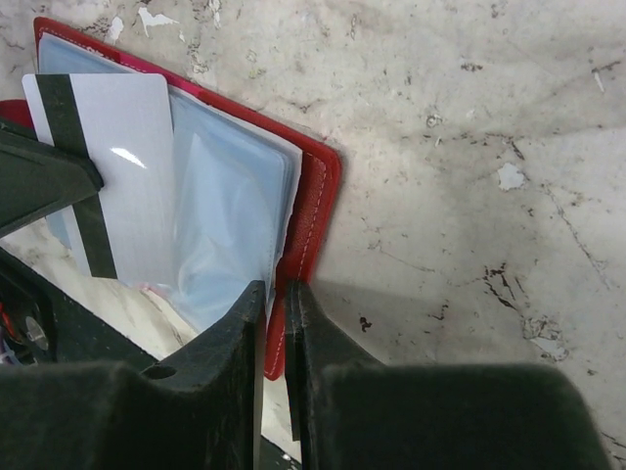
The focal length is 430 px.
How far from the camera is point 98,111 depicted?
0.152 m

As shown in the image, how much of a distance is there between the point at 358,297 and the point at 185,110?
0.286 feet

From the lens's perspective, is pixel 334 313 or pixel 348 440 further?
pixel 334 313

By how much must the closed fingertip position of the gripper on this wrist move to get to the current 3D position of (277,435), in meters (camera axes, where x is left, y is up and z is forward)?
(0.005, -0.074, 0.048)

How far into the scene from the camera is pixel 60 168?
154 millimetres

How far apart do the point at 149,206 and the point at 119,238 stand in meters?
0.023

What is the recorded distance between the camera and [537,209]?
10.1cm

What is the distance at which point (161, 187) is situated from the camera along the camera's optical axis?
0.161m

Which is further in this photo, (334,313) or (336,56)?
(334,313)

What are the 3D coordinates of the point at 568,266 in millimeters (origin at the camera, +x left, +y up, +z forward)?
(-60, -8, 102)

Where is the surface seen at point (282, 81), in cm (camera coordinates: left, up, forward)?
(0.9, 4.6, 12.7)

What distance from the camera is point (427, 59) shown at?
103 mm

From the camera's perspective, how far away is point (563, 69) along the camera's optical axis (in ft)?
0.291

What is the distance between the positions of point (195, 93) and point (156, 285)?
8.7cm

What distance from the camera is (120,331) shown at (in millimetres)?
254

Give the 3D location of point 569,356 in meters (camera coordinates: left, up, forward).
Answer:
(-0.065, -0.031, 0.109)

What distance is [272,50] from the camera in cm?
12.6

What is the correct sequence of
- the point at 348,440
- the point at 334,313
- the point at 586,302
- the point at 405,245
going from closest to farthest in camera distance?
the point at 348,440 < the point at 586,302 < the point at 405,245 < the point at 334,313

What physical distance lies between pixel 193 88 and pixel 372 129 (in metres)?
0.068

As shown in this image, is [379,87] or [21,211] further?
[21,211]

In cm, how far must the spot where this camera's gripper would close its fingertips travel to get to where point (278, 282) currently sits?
0.3

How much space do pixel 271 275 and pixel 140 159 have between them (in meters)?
0.068

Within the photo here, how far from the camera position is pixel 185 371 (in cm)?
7.2

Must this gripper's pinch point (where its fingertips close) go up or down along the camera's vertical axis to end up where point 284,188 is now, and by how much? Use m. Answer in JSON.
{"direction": "up", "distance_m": 0.033}

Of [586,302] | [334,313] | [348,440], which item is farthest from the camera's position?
[334,313]

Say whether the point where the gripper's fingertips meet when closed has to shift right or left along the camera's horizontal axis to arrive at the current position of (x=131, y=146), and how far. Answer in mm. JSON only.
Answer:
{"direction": "left", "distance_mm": 56}
